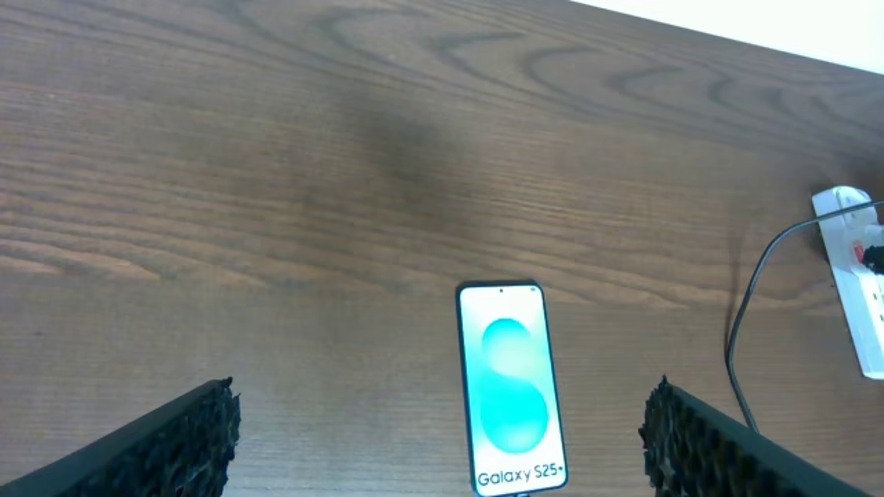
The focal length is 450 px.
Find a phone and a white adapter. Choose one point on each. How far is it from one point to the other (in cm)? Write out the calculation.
Phone: pixel (511, 395), depth ≈ 34.9 cm
White adapter: pixel (851, 232), depth ≈ 46.7 cm
Gap across the image ≈ 39.8 cm
Depth gap = 46.7 - 34.9 = 11.8 cm
Straight-line distance = √(gap across the image² + depth gap²) = √(39.8² + 11.8²) = 41.5 cm
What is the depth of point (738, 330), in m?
0.432
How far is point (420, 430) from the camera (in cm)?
33.0
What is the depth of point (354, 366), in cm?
33.1
